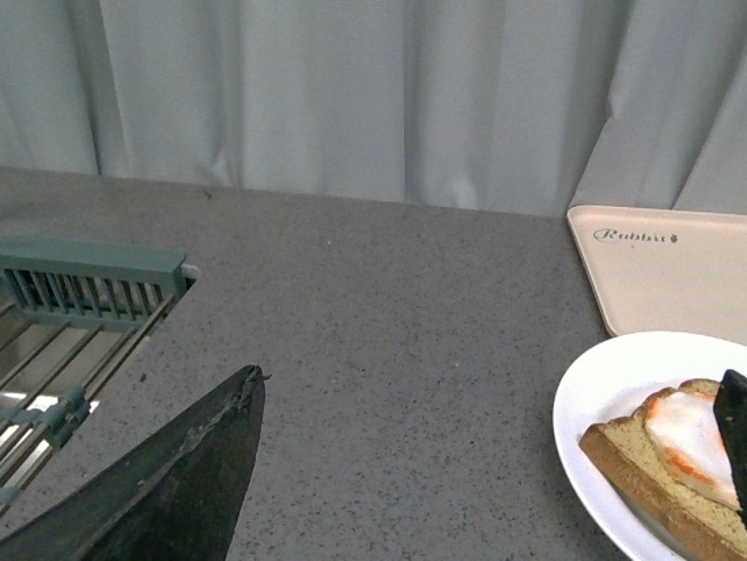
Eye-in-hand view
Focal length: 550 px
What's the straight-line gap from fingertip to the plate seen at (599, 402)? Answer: About 309 mm.
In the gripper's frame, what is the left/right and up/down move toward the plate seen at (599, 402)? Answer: 106 mm to the right, 197 mm down.
